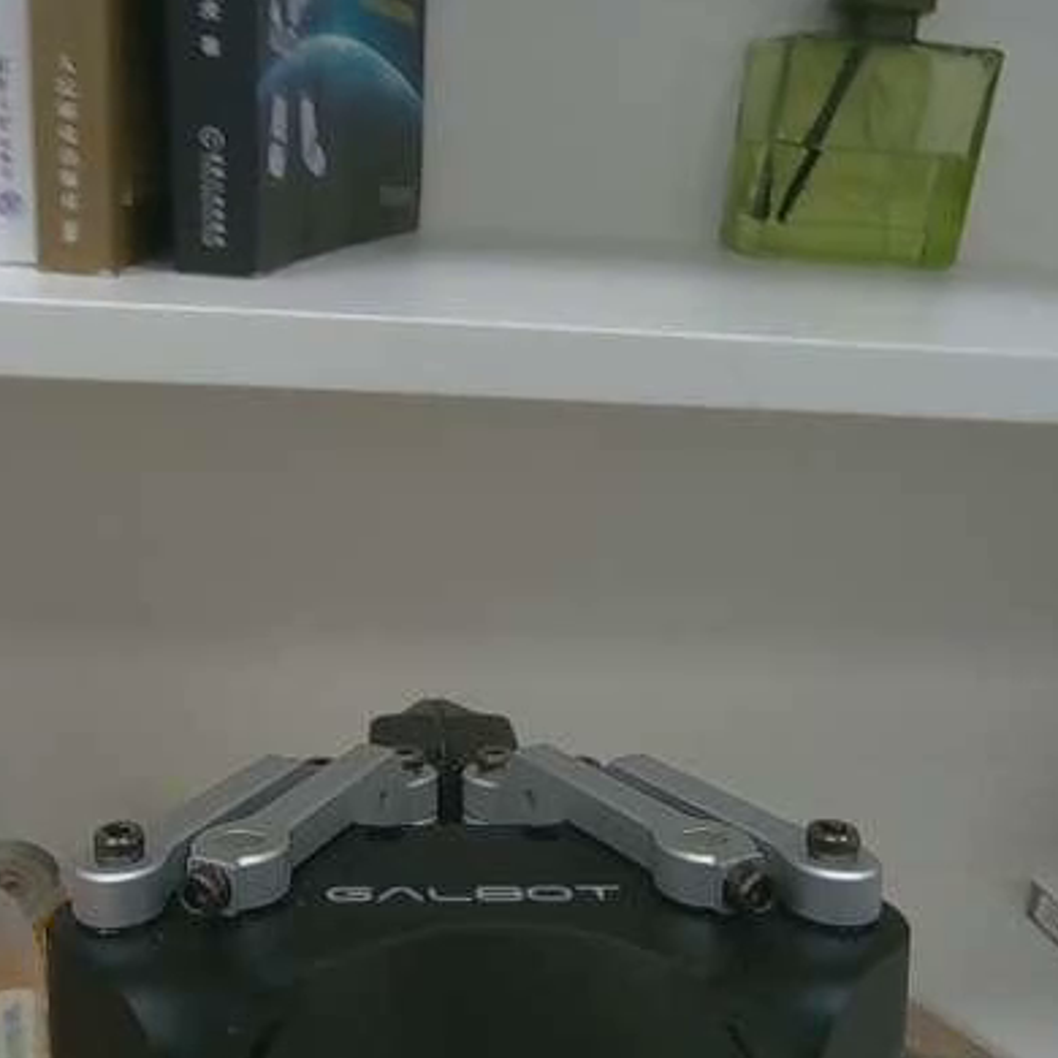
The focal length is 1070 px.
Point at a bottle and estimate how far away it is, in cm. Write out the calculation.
Position in the image: (864, 120)
Opposite edges: (741, 95), (983, 130)
Size in the image = sqrt((983 - 741)**2 + (130 - 95)**2) = 245 px
Physical size ~ 8.1 cm
Distance from the camera = focal length * physical size / size in the image = 1070 * 8.1 / 245 = 35.4 cm
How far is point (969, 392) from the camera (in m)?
0.22
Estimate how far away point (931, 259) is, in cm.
37.3
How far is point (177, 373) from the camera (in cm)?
21.3
